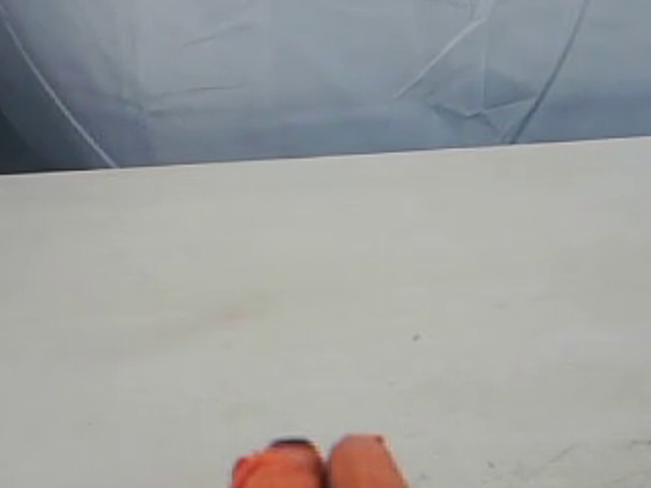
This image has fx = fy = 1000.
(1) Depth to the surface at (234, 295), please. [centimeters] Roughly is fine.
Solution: 54 cm
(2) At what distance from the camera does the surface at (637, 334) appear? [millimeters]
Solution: 497 mm
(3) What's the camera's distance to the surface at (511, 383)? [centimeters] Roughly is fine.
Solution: 47 cm
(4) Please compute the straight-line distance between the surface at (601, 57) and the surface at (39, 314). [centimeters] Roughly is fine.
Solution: 45 cm
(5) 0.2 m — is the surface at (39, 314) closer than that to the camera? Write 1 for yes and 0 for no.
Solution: 0
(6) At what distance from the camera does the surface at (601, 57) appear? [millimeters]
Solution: 750 mm
